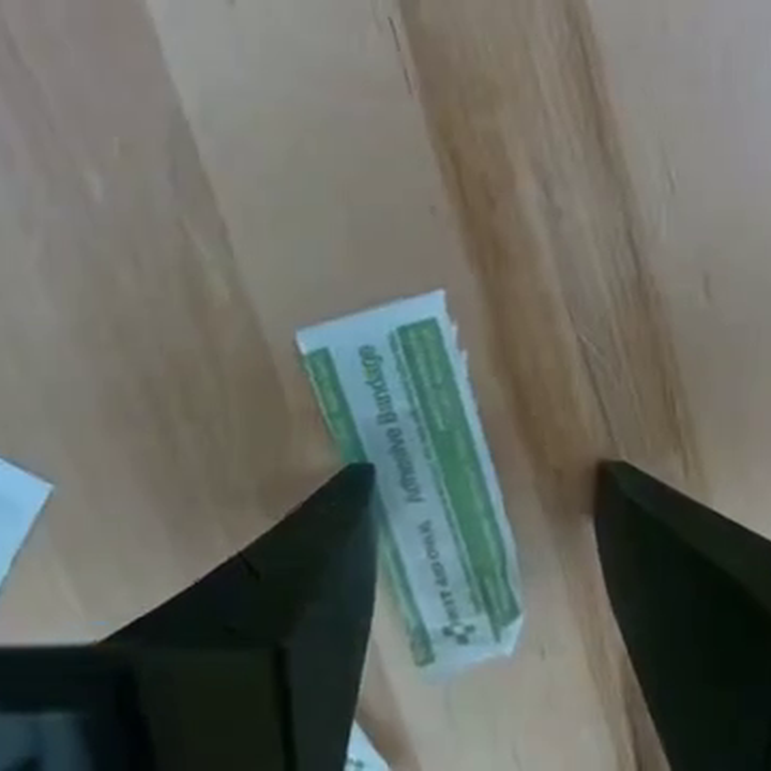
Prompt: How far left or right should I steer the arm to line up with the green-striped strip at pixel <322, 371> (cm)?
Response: left by 2.5

